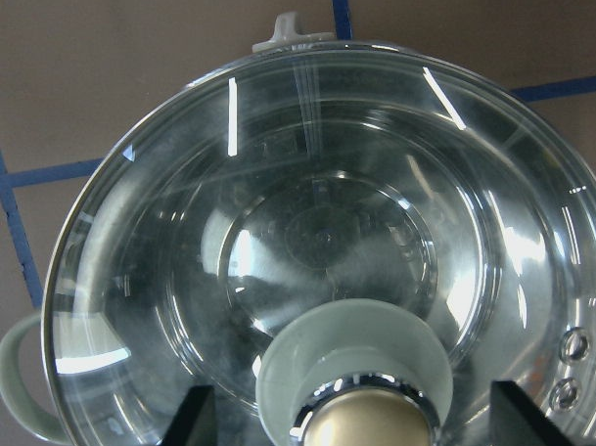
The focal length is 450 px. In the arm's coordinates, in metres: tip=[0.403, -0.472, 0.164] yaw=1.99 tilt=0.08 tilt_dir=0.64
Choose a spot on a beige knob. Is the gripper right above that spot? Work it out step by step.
Beige knob: pixel (364, 424)
Going straight down, the gripper lands at: (349, 391)
Offset right in the picture ~ 0.002 m
Offset up in the picture ~ 0.005 m, ignoring height (the point only appears below the landing spot because of the viewpoint)
Picture right, in the arm's axes = (cos(yaw), sin(yaw)) = (cos(1.99), sin(1.99)) = (-0.407, 0.913)
Picture up, in the arm's axes = (-sin(yaw), cos(yaw)) = (-0.913, -0.407)
Move = offset right * picture right + offset up * picture up = 0.002 * (-0.407, 0.913) + 0.005 * (-0.913, -0.407) = (-0.005, 0.000) m
Goal = tip + move = (0.403, -0.472) + (-0.005, 0.000) = (0.398, -0.472) m
Length of the move = sqrt((-0.005)**2 + 0.000**2) = 0.005 m
Lined up (within 0.02 m)? 0.005 < 0.02, so yes
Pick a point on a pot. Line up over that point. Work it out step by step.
Pot: pixel (316, 173)
Going straight down, the gripper lands at: (349, 391)
Offset right in the picture ~ -0.008 m
Offset up in the picture ~ 0.069 m
Picture right, in the arm's axes = (cos(yaw), sin(yaw)) = (cos(1.99), sin(1.99)) = (-0.407, 0.913)
Picture up, in the arm's axes = (-sin(yaw), cos(yaw)) = (-0.913, -0.407)
Move = offset right * picture right + offset up * picture up = -0.008 * (-0.407, 0.913) + 0.069 * (-0.913, -0.407) = (-0.060, -0.035) m
Goal = tip + move = (0.403, -0.472) + (-0.060, -0.035) = (0.343, -0.507) m
Length of the move = sqrt((-0.060)**2 + (-0.035)**2) = 0.069 m
Lined up to begin with (within 0.02 m)? 0.069 >= 0.02, so no
